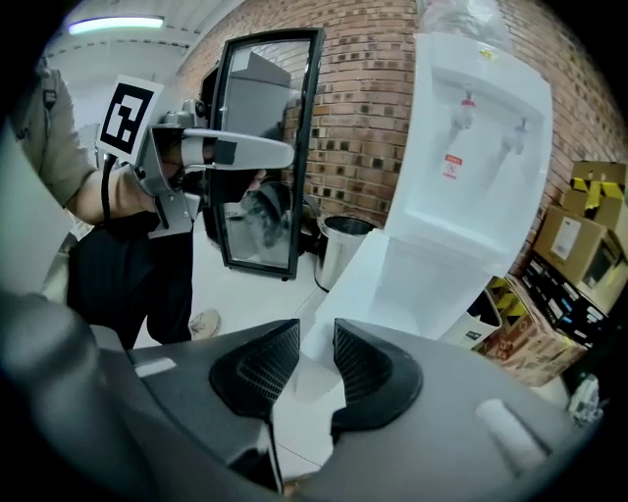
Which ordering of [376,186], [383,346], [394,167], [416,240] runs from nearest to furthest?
[383,346] < [416,240] < [394,167] < [376,186]

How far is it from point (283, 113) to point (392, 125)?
1.449 ft

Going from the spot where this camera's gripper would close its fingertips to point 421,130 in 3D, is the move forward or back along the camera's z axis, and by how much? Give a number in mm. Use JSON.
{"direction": "forward", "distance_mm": 75}

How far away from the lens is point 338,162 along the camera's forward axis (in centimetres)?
65.7

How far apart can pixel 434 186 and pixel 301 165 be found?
0.383 metres

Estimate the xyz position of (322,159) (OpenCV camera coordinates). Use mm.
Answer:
(33, -451, 689)

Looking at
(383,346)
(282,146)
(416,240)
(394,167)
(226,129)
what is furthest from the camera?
(394,167)

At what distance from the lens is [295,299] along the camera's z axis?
609 mm

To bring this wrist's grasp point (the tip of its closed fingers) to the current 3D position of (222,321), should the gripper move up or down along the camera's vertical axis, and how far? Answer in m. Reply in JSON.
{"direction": "down", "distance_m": 0.230}

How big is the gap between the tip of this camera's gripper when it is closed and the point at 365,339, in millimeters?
48

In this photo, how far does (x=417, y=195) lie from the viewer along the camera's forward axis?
239mm

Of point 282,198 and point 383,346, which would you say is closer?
point 383,346

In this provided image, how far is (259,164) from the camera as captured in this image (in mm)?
122

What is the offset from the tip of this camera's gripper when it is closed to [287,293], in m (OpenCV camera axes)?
(-0.117, 0.151, 0.526)

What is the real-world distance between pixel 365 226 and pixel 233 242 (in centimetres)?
62.4

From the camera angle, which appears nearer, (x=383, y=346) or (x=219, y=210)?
(x=383, y=346)

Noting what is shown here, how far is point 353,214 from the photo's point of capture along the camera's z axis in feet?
2.355

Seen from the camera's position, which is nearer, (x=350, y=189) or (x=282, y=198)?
(x=282, y=198)

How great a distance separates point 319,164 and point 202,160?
0.716 m

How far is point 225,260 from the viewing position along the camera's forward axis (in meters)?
0.655

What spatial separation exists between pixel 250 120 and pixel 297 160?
261mm

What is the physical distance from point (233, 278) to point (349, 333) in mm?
725

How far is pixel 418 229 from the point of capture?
0.245 meters

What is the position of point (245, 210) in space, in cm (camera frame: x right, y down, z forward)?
(-30.8, -16.4, 60.4)

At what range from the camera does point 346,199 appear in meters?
0.711

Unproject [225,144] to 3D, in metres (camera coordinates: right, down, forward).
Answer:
(-0.074, -0.084, 0.095)

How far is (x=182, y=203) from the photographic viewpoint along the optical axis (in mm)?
112
